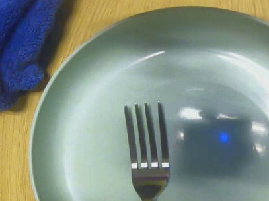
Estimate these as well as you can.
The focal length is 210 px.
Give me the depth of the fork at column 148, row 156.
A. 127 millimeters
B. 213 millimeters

A.

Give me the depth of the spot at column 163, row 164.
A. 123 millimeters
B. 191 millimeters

A.

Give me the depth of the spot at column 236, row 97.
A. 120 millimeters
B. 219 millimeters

A.

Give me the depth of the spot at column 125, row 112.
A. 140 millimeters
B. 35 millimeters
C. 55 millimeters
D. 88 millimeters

A.

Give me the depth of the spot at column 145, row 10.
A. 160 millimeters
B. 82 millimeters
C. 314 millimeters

A.

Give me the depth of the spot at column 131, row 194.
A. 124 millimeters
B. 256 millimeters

A.

